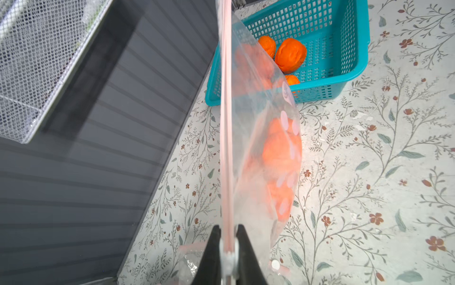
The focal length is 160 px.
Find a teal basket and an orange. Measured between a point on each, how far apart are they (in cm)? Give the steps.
Teal basket: pixel (329, 26), depth ≈ 41.3 cm
Orange: pixel (291, 54), depth ≈ 39.1 cm
Gap in the image plane ≈ 13.2 cm
Depth gap = 41.3 - 39.1 = 2.2 cm
Total distance = √(gap in the image plane² + depth gap²) = √(13.2² + 2.2²) = 13.4 cm
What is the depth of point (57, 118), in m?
0.40
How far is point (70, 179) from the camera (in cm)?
44.1
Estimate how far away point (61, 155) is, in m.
0.42
